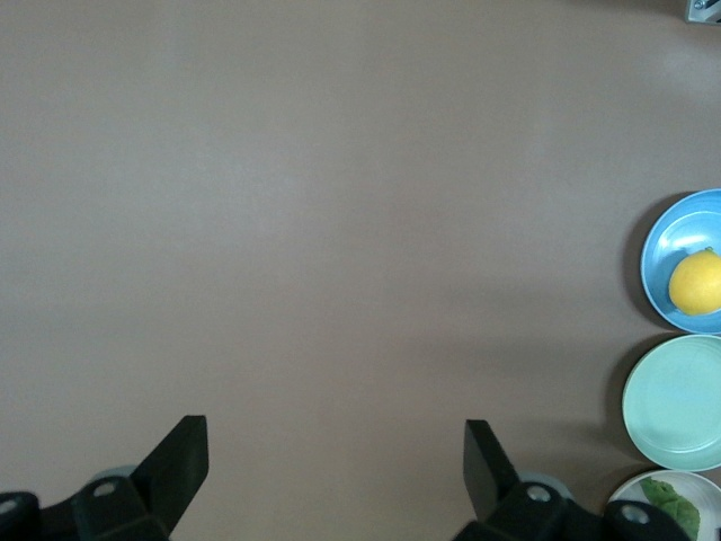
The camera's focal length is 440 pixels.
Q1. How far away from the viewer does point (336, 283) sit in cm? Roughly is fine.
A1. 61

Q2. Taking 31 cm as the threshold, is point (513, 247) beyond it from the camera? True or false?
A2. true

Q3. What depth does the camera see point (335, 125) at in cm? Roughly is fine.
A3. 60

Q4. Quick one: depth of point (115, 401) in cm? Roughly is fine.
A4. 63

